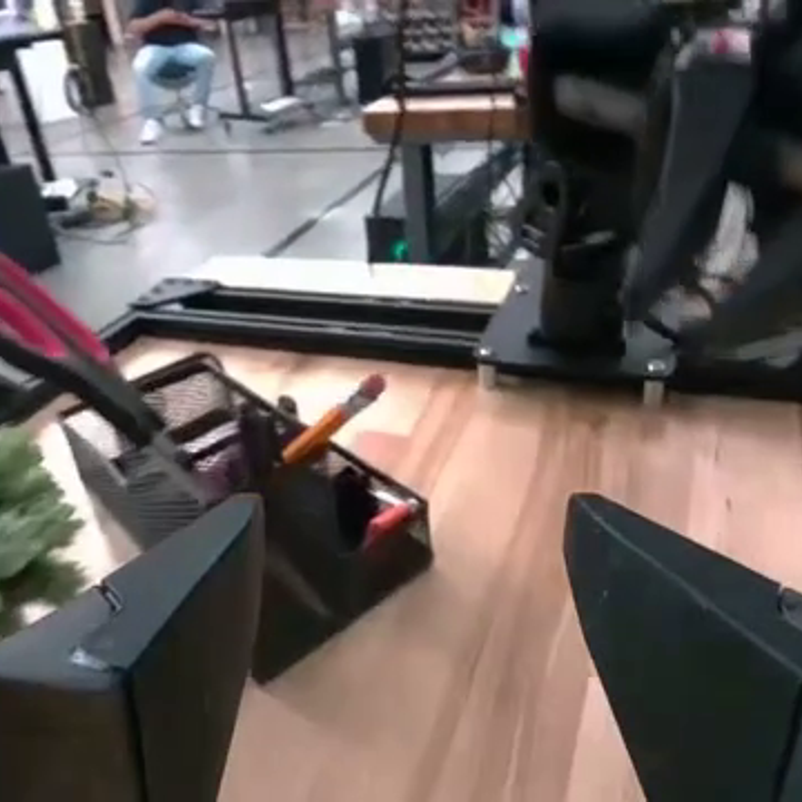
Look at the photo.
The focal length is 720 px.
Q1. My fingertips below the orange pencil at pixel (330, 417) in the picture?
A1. Yes.

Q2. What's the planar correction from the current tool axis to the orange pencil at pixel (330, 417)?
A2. Move 2.3 centimetres left and 3.9 centimetres down.

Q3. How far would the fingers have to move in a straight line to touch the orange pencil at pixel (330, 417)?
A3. 15.9 centimetres in a straight line.

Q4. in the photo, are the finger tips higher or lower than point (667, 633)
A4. The finger tips are higher in the photo.

